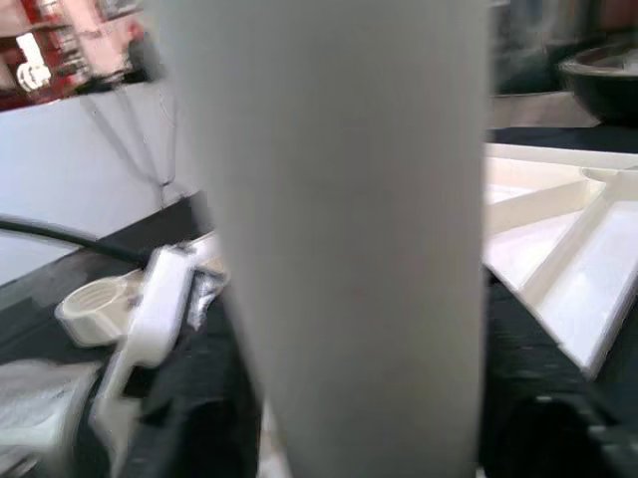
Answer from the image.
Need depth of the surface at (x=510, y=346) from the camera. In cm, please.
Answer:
around 6.4 cm
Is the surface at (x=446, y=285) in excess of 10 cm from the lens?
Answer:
nope
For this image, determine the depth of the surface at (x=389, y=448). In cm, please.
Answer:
around 5.8 cm
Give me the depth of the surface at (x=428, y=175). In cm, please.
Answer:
around 5.2 cm
